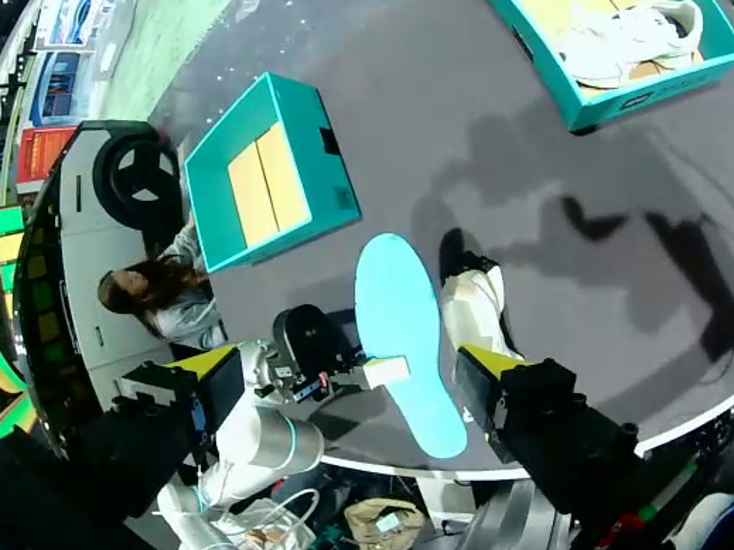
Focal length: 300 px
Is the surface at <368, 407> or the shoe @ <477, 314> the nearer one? The shoe @ <477, 314> is nearer the lens.
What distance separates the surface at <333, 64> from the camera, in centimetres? Approximately 51cm.
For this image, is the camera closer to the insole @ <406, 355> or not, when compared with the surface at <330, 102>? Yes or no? yes
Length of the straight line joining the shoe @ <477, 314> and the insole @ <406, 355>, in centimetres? roughly 15cm
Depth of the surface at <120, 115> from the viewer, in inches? About 125in from the camera.
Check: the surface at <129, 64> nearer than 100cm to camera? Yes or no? no
